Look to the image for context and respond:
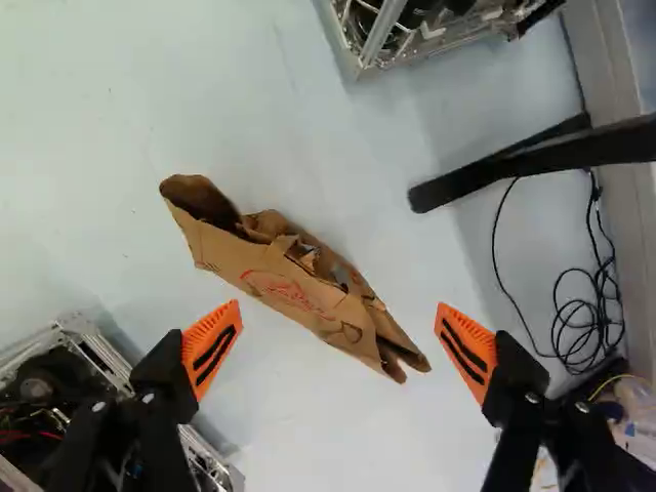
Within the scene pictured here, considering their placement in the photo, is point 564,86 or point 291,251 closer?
point 291,251

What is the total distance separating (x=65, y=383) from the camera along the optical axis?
0.425 meters

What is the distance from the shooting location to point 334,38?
0.494 metres

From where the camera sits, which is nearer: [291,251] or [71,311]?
[291,251]

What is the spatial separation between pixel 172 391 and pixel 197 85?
1.795 feet

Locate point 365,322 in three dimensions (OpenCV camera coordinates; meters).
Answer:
(0.036, 0.087, 0.323)

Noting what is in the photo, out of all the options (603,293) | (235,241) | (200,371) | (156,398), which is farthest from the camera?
(603,293)

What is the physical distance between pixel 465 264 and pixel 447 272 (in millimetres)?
57

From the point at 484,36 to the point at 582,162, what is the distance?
15.02 inches

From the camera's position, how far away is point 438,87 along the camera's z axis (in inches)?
21.91

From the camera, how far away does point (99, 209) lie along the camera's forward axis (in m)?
0.463

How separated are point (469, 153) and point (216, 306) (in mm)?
714

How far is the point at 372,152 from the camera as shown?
54.7cm

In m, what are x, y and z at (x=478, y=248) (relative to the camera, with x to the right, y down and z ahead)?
(0.375, -0.020, 0.653)

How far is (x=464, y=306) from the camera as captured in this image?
2.228ft

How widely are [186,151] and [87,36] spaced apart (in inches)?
9.74

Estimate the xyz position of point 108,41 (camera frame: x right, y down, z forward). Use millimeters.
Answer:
(-409, -382, 413)

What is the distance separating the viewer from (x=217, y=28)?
443mm

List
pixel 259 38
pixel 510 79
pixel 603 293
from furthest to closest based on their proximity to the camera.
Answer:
pixel 603 293, pixel 510 79, pixel 259 38

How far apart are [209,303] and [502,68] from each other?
891 mm

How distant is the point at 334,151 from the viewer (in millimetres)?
529

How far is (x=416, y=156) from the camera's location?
571mm

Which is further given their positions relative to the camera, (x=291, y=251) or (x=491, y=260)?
(x=491, y=260)
